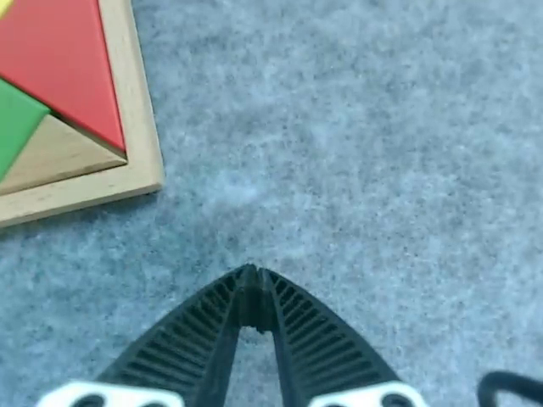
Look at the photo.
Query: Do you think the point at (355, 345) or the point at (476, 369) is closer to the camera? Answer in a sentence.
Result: Out of the point at (355, 345) and the point at (476, 369), closest to the camera is the point at (355, 345).
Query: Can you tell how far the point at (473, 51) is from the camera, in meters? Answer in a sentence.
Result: The depth of the point at (473, 51) is 0.144m.
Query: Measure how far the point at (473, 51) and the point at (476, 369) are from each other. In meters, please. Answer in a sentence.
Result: In the real scene, the point at (473, 51) and the point at (476, 369) are separated by 0.114m, point to point.
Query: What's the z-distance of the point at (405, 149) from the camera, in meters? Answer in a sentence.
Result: In camera coordinates, the point at (405, 149) has a depth of 0.140m.
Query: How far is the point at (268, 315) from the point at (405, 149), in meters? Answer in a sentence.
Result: Taking depth into account, the point at (268, 315) and the point at (405, 149) are 0.077m apart.
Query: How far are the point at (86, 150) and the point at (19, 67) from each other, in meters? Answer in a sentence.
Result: From the point at (86, 150) to the point at (19, 67) it is 0.042m.
